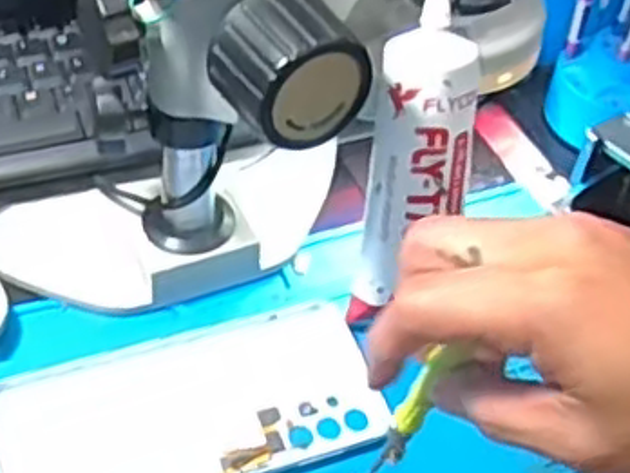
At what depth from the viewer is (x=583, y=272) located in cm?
28.6

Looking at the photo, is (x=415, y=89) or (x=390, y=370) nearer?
(x=390, y=370)

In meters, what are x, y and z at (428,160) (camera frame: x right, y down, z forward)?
(0.046, -0.031, 0.419)

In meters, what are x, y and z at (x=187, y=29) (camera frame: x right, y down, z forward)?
(-0.049, -0.079, 0.387)

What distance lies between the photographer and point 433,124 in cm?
41.0

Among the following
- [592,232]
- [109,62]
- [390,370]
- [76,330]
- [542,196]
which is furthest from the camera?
[542,196]

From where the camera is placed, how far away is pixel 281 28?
357 millimetres

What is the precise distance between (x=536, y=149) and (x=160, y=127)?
0.802ft

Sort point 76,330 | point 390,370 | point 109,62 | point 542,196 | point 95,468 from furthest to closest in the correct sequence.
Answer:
point 542,196, point 76,330, point 95,468, point 109,62, point 390,370

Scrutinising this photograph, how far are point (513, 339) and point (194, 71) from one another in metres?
0.18

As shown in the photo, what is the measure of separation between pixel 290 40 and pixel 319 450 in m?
0.18

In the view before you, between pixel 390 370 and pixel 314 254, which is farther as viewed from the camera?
pixel 314 254

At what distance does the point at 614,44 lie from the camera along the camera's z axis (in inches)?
22.08

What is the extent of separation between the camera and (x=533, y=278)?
290 mm

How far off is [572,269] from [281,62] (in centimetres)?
12.6

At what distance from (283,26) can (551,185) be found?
25.6cm

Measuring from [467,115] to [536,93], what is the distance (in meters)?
0.19

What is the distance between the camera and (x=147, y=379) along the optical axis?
445mm

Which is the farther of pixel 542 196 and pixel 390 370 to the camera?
pixel 542 196

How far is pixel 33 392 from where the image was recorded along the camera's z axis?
0.43m

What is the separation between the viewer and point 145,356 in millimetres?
451

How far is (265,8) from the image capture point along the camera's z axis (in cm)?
36.4

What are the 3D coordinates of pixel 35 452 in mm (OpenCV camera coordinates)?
(-116, 90, 416)
